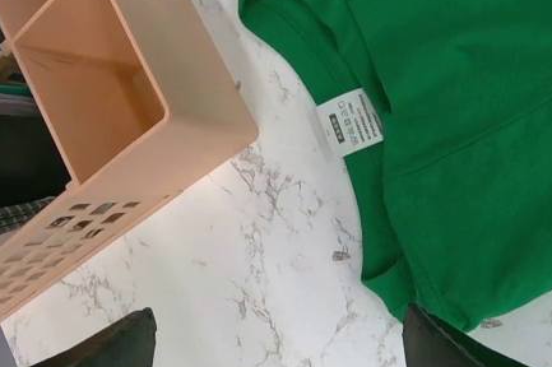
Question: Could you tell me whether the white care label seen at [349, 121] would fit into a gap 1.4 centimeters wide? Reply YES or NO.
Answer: NO

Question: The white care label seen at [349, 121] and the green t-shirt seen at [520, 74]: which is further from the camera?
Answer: the white care label

